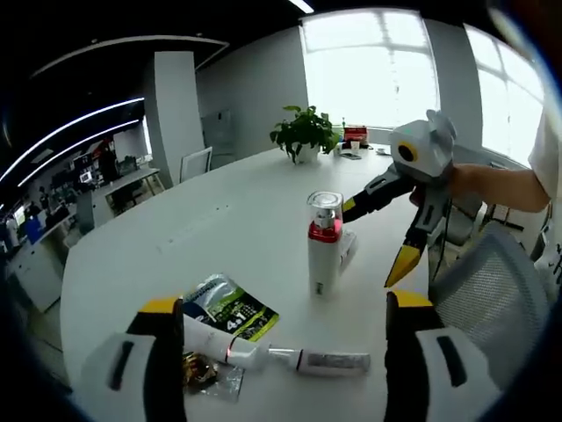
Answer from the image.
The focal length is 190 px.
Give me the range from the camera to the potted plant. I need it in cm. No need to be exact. 91 centimeters.
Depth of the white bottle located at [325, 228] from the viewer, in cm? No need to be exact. 21 centimeters.
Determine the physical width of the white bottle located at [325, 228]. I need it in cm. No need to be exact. 4 centimeters.
